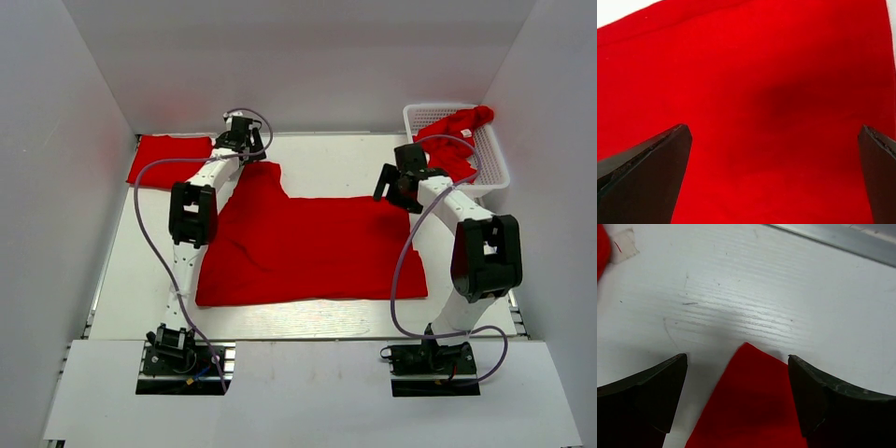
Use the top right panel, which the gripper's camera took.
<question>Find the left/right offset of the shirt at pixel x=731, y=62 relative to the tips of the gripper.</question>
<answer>32 mm left</answer>
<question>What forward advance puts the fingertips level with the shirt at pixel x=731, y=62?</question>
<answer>About 73 mm</answer>
